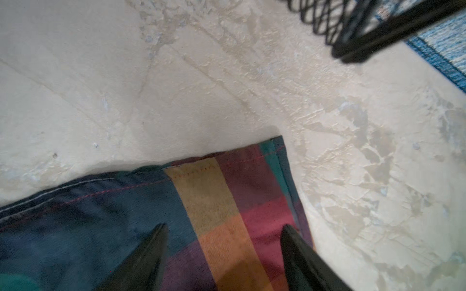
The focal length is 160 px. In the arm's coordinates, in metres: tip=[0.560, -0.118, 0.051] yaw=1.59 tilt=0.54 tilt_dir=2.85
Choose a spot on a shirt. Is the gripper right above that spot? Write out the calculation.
Shirt: at (214, 201)
Where the gripper would land: (215, 216)
Offset right in the image ~ -0.001 m
Offset up in the image ~ 0.010 m
Image right, in the arm's axes = (cos(yaw), sin(yaw)) = (cos(1.59), sin(1.59)) = (-0.019, 1.000)
Image up, in the arm's axes = (-sin(yaw), cos(yaw)) = (-1.000, -0.019)
Move = offset right * image right + offset up * image up = -0.001 * (-0.019, 1.000) + 0.010 * (-1.000, -0.019) = (-0.010, -0.001) m
Target = tip + move = (0.560, -0.118) + (-0.010, -0.001) = (0.550, -0.119) m
Distance to move = sqrt((-0.010)**2 + (-0.001)**2) = 0.010 m
Lined up (within 0.02 m)? 0.010 < 0.02, so yes
